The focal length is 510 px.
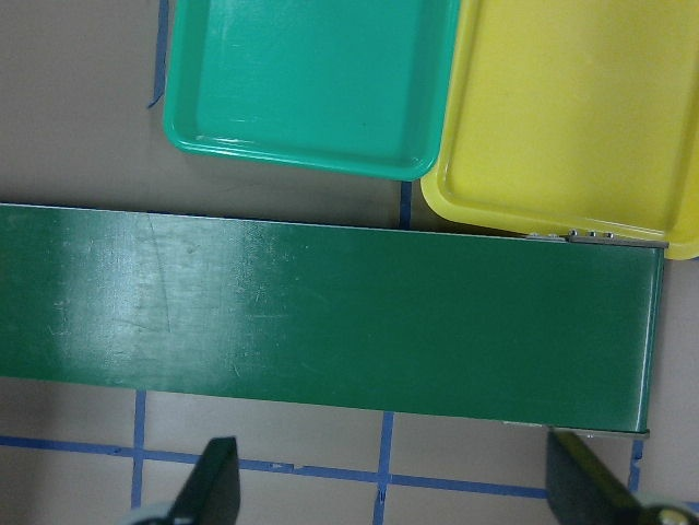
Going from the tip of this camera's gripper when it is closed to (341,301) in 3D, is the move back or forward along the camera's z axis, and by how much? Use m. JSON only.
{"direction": "forward", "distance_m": 0.256}

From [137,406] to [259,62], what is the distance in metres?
0.35

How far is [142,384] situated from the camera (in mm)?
428

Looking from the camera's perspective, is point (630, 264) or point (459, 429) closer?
point (630, 264)

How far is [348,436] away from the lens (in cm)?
49.3

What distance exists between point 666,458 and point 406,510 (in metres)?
0.25

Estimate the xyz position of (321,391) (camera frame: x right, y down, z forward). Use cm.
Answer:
(-2.5, 10.6, 41.9)

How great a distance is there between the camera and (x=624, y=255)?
1.316 feet

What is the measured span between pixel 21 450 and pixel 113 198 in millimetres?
275

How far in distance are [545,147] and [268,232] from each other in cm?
26.3

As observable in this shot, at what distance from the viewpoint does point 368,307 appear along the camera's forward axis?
1.360 ft

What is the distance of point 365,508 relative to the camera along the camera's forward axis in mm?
497

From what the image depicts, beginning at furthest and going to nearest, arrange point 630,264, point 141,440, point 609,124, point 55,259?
point 141,440 > point 609,124 > point 55,259 > point 630,264

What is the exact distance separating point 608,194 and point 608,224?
28mm

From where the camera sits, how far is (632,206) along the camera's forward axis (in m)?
0.46

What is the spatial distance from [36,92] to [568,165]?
1.675 feet

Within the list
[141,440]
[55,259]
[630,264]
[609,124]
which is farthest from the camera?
[141,440]

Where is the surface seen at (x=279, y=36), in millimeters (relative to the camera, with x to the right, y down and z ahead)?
(-67, -209, 469)

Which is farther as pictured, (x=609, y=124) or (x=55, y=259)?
(x=609, y=124)

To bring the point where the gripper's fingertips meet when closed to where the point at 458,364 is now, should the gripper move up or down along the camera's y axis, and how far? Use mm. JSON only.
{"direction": "down", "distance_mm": 25}

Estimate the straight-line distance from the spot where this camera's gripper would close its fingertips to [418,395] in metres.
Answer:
0.26

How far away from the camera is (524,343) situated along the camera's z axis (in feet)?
1.34

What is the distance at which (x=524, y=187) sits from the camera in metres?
0.47

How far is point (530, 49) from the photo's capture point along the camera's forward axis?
0.46 metres

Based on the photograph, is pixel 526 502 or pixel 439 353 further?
pixel 526 502

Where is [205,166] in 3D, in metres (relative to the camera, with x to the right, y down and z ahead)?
(-0.139, -0.091, 0.485)

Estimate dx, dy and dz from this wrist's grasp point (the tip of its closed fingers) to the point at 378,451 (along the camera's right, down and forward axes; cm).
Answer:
(1.4, 12.5, 33.2)
